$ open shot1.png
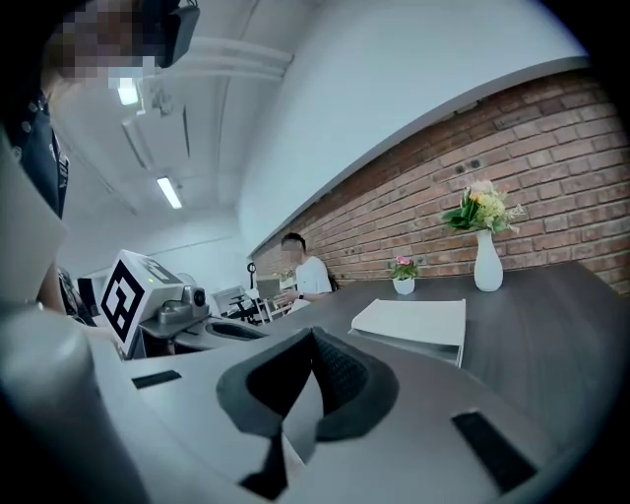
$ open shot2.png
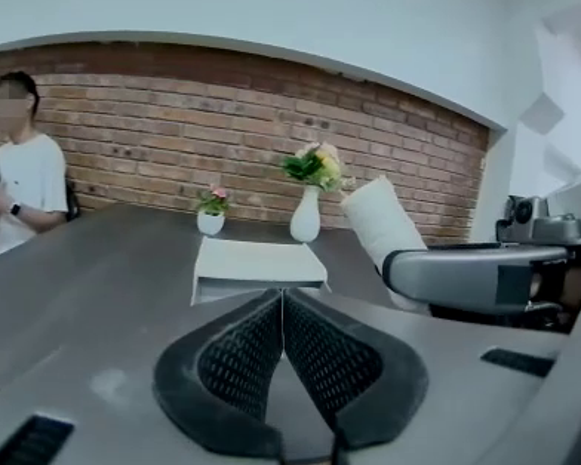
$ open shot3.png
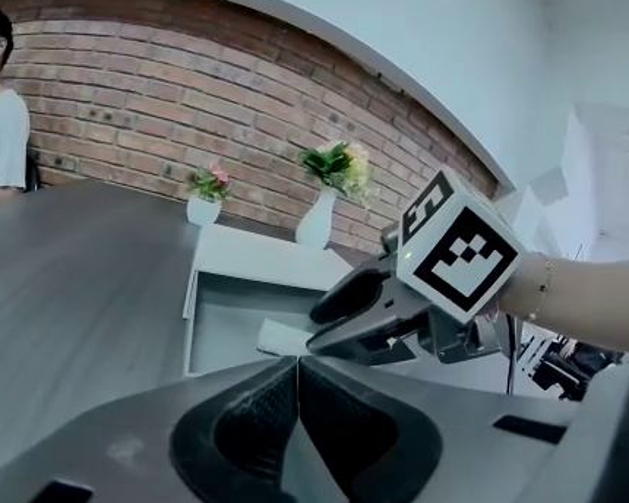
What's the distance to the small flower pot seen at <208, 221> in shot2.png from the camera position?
about 0.694 metres

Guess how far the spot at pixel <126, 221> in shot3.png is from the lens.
about 0.368 metres

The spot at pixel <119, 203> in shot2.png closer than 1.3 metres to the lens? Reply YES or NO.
YES

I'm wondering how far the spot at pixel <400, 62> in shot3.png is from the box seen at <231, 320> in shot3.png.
about 0.898 metres

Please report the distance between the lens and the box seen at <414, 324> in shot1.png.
about 0.271 metres

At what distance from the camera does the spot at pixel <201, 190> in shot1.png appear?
about 2.753 metres

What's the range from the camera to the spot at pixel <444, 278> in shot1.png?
about 0.562 metres

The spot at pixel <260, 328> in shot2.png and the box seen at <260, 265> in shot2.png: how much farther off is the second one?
about 0.352 metres

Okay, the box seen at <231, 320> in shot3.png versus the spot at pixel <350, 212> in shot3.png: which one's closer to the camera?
the box seen at <231, 320> in shot3.png

